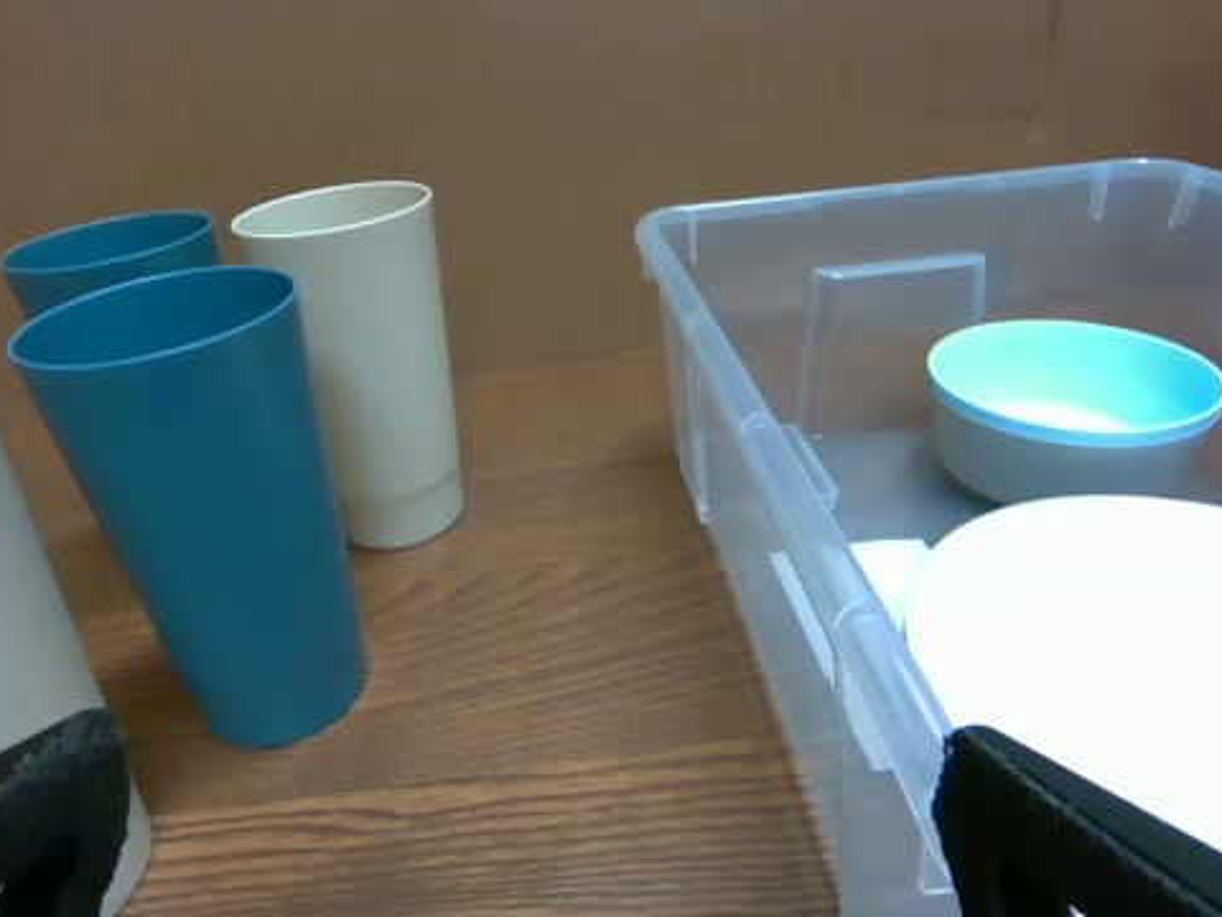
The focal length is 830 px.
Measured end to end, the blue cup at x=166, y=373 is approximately 178 mm.
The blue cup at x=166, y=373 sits 232 mm from the camera.
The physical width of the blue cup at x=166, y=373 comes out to 73 mm.
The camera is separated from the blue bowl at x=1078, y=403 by 418 mm.
